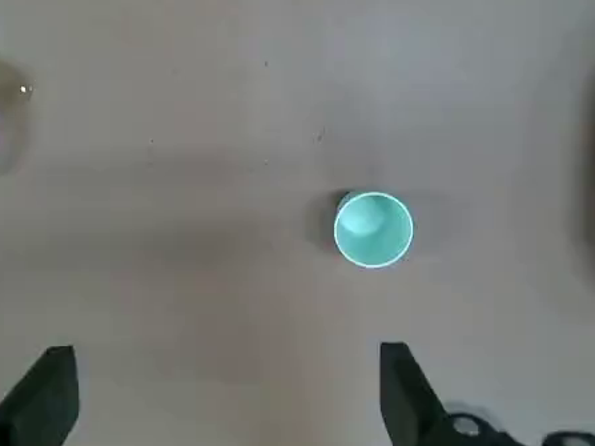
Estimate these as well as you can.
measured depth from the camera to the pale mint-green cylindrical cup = 569 mm
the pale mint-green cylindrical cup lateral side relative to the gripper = right
